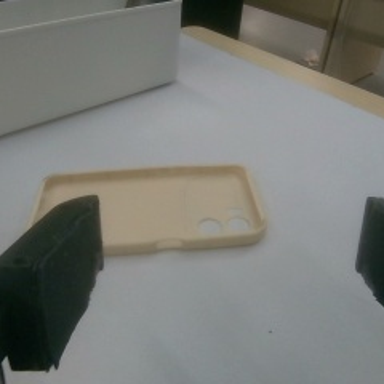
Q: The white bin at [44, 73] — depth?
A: 32.2 cm
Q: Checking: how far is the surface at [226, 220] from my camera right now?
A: 25.7 cm
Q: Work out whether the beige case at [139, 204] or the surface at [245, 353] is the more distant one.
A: the beige case at [139, 204]
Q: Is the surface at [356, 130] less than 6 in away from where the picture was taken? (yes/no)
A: no
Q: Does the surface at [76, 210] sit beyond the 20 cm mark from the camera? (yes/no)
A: no
